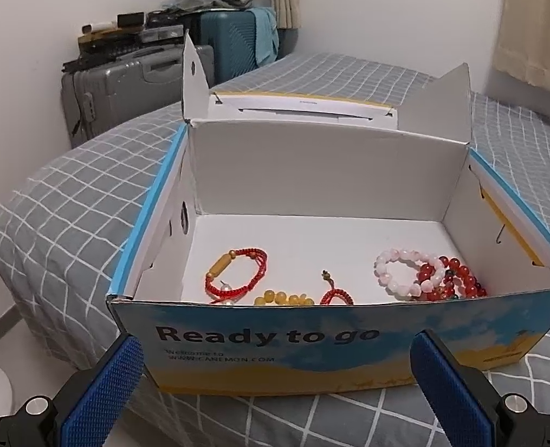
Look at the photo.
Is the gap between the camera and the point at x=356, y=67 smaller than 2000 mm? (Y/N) Y.
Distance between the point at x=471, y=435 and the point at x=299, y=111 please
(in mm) Roughly 558 mm.
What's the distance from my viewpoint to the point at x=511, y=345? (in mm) Roughly 215 mm.
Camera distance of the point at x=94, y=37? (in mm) Roughly 742 mm.
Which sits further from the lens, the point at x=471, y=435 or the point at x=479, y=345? The point at x=479, y=345.
